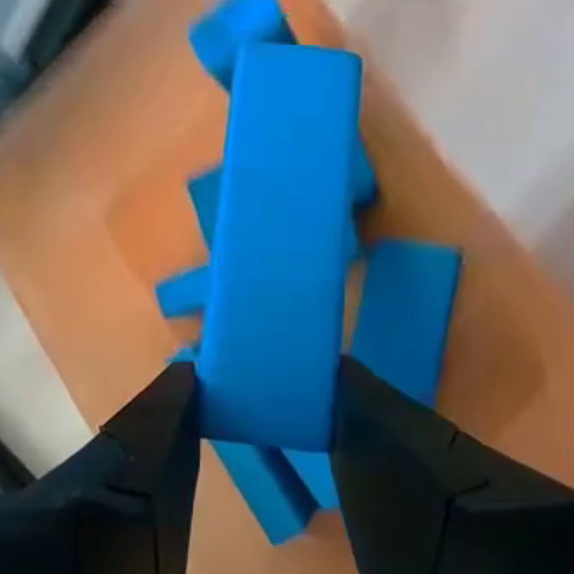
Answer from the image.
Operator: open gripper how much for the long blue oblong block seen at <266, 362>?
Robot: 2.3 centimeters.
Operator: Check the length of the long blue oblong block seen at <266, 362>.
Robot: 7.4 centimeters.
